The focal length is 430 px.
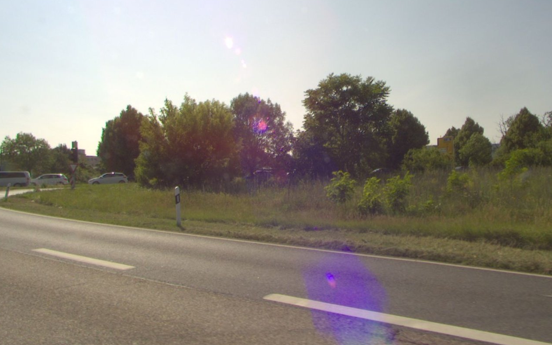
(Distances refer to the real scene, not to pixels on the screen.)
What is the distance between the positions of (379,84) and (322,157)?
866 centimetres

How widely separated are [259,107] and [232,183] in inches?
450

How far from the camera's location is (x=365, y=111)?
115 ft

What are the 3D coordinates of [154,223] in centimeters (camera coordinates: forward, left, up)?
(1317, 369, -148)

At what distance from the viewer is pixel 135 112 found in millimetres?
61094

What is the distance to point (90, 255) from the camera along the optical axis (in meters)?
8.16

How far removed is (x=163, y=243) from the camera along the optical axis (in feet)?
31.3

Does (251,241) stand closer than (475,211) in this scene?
Yes

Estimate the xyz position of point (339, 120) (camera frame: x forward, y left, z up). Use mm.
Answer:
(37842, -5599, 4415)

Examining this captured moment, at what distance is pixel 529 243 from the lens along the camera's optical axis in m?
8.61

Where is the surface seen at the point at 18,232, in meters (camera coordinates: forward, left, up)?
(11.40, 6.71, -1.50)

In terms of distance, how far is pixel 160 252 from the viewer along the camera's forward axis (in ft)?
27.8

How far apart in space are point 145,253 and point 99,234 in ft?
10.7

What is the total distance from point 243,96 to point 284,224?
97.4 ft

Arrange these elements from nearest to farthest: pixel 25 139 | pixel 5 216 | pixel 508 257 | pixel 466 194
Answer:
pixel 508 257 < pixel 466 194 < pixel 5 216 < pixel 25 139

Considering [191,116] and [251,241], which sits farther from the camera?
[191,116]

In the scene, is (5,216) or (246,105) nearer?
(5,216)

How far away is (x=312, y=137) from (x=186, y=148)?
11382 mm

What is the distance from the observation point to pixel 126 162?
58.8 m

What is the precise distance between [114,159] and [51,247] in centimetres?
5192

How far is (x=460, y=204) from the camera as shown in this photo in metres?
12.7

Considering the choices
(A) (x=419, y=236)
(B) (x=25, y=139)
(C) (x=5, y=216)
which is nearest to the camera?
(A) (x=419, y=236)

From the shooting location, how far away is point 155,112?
3388cm
